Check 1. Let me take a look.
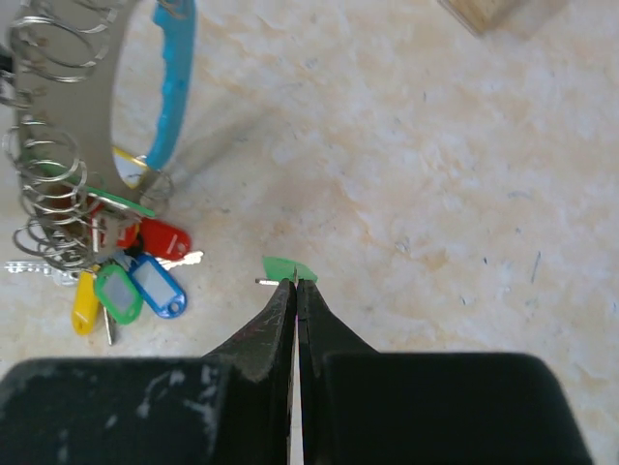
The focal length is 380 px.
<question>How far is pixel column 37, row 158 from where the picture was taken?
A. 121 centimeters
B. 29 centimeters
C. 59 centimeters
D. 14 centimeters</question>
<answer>D</answer>
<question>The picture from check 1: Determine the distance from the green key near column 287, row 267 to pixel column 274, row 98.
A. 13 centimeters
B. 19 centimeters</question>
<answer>A</answer>
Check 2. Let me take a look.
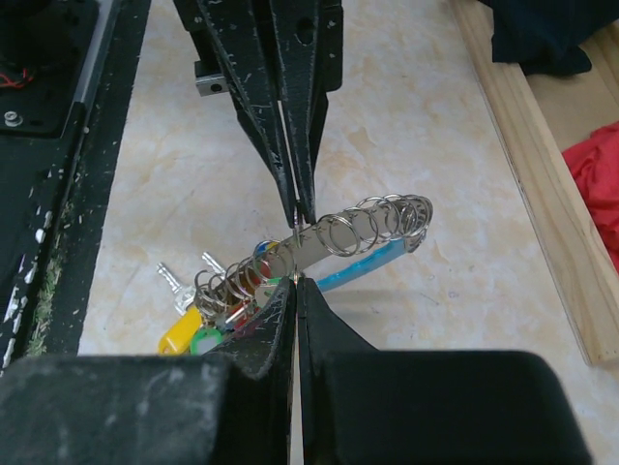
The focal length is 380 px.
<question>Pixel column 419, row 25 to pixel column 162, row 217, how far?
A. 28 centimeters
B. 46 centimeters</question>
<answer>B</answer>
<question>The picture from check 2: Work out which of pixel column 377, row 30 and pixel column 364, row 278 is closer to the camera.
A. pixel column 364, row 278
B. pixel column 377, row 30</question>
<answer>A</answer>
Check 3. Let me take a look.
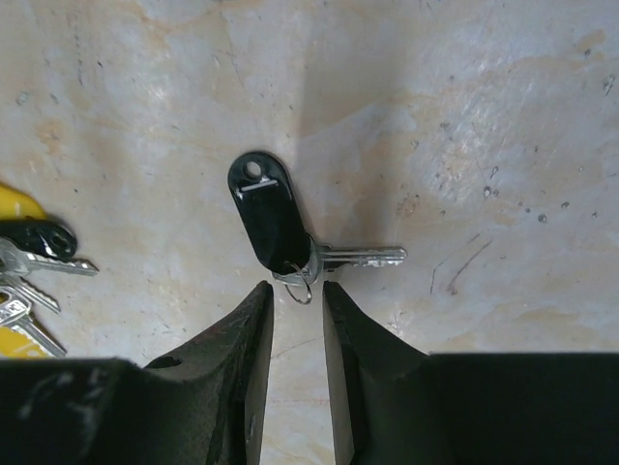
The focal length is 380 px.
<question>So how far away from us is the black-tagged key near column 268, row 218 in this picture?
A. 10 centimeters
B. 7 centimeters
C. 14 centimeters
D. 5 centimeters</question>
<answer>C</answer>
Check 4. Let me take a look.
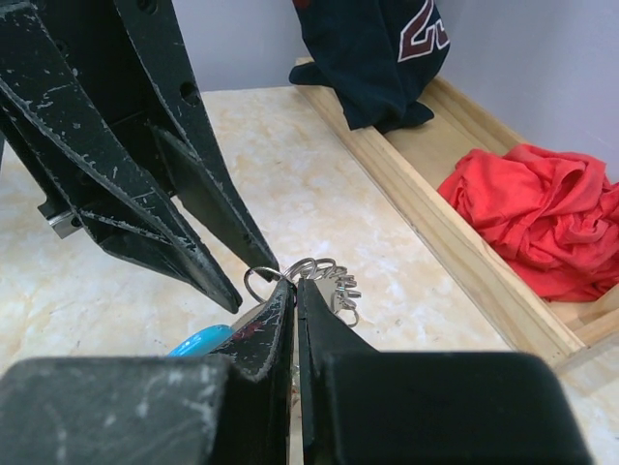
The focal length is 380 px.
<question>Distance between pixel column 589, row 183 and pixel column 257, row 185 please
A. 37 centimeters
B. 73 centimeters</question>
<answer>A</answer>
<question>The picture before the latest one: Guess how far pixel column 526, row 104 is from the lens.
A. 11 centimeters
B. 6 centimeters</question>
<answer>A</answer>
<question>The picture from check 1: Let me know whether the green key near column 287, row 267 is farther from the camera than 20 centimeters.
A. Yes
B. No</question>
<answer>A</answer>
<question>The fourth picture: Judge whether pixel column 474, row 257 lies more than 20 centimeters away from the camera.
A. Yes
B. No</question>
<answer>A</answer>
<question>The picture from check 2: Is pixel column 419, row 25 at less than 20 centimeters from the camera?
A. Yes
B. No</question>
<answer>B</answer>
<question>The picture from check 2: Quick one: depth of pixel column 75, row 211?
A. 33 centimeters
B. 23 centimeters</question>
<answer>A</answer>
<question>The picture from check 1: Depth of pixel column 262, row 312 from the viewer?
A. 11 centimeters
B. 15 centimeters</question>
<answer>A</answer>
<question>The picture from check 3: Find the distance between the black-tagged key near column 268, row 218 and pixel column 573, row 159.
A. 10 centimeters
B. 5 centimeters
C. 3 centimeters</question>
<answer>A</answer>
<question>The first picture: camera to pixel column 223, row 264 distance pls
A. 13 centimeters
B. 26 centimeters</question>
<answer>B</answer>
